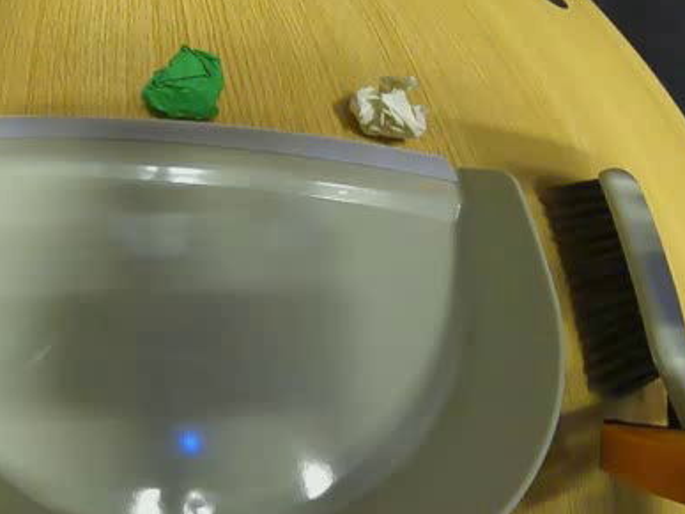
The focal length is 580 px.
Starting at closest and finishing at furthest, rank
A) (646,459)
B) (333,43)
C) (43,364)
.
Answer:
(43,364) → (646,459) → (333,43)

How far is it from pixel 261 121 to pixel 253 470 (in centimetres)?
18.1

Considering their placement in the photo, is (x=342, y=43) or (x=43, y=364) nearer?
(x=43, y=364)

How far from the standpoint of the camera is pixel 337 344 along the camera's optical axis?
164mm

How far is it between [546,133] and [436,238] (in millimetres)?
235

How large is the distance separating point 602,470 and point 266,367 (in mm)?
215

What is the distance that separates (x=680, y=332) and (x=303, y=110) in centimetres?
22.8

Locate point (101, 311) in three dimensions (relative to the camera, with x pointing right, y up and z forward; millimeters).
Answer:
(-65, -16, 144)

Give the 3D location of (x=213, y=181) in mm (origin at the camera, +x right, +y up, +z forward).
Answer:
(-38, 26, 166)

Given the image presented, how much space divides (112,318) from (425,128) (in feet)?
0.645

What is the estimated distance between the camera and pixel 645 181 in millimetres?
415

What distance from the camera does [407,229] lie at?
18.6cm

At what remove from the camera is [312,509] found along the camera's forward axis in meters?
0.138

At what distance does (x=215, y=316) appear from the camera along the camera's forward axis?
155 millimetres

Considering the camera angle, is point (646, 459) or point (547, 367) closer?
point (547, 367)

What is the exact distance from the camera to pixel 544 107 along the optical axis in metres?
0.389

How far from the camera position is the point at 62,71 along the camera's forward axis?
0.728ft

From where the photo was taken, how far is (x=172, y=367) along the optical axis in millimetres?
145

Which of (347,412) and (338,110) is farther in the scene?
(338,110)

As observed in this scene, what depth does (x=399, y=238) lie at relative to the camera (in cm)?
18.3

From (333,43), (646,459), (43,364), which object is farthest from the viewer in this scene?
(333,43)

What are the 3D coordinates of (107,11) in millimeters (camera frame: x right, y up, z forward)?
(-111, 150, 252)

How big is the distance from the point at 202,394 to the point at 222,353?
0.047 feet
